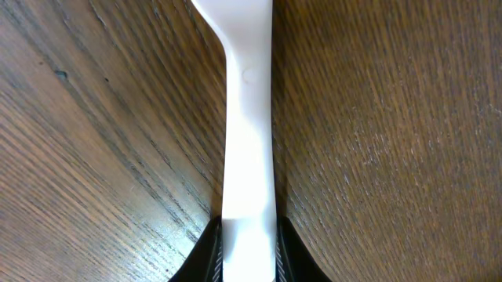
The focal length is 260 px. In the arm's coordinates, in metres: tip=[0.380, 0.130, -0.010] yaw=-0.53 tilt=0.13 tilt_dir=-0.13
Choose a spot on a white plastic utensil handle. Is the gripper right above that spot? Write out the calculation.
White plastic utensil handle: pixel (238, 18)
Where the gripper would land: (249, 228)
Offset right in the image: about -0.004 m
Offset up in the image: about 0.072 m
Image right, in the arm's axes = (cos(yaw), sin(yaw)) = (cos(-0.53), sin(-0.53)) = (0.863, -0.506)
Image up, in the arm's axes = (-sin(yaw), cos(yaw)) = (0.506, 0.863)
Move = offset right * image right + offset up * image up = -0.004 * (0.863, -0.506) + 0.072 * (0.506, 0.863) = (0.033, 0.064) m
Goal = tip + move = (0.380, 0.130) + (0.033, 0.064) = (0.413, 0.194) m
Length of the move = sqrt(0.033^2 + 0.064^2) = 0.072 m
Lined up (within 0.02 m)? 0.072 >= 0.02, so no
